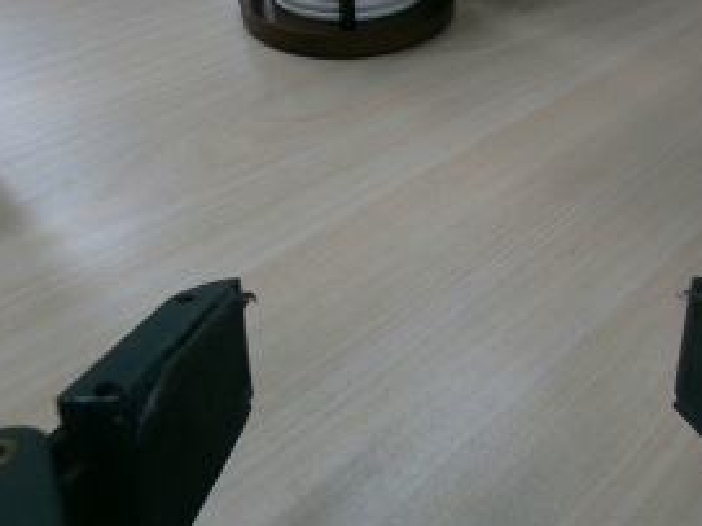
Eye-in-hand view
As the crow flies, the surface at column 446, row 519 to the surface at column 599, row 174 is 0.132 m.
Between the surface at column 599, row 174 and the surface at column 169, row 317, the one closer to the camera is the surface at column 169, row 317.
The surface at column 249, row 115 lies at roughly 0.230 m from the camera.
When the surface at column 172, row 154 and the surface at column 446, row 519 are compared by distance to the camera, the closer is the surface at column 446, row 519.
